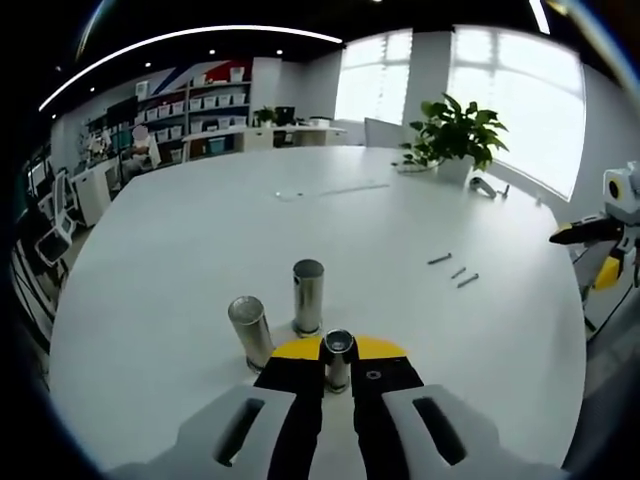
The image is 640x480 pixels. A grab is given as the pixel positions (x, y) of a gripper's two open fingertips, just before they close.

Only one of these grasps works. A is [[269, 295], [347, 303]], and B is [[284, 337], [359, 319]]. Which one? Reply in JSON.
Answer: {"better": "A", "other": "misses"}

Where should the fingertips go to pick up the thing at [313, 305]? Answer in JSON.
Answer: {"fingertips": [[272, 309], [339, 290]]}

